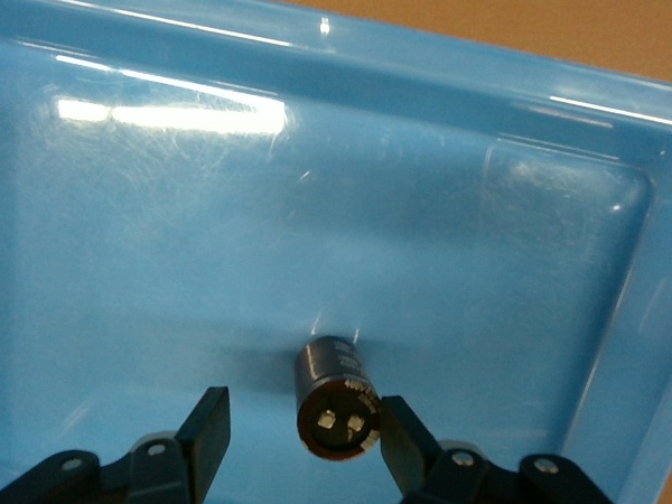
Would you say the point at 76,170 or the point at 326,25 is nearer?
the point at 326,25

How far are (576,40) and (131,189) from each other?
183 millimetres

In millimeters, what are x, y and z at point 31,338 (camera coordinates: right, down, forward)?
(-135, 39, 190)

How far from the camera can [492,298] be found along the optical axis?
18.6 centimetres

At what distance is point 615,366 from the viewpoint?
18.3 cm

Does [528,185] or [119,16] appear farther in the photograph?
[528,185]

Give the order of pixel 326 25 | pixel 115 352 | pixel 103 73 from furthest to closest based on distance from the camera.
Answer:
pixel 115 352
pixel 103 73
pixel 326 25

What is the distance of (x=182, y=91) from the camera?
0.550 ft

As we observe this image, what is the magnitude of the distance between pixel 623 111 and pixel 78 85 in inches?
7.62

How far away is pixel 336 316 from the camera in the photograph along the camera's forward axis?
0.615ft

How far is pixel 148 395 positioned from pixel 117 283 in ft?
0.177

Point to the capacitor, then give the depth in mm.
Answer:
(336,400), 144 mm

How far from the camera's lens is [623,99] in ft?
0.448

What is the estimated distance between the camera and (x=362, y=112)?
169mm

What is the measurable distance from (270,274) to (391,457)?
8.6cm

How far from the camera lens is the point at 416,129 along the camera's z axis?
171 millimetres

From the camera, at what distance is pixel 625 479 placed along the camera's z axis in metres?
0.175

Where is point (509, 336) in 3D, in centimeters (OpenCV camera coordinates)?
(7.6, 3.7, 19.0)
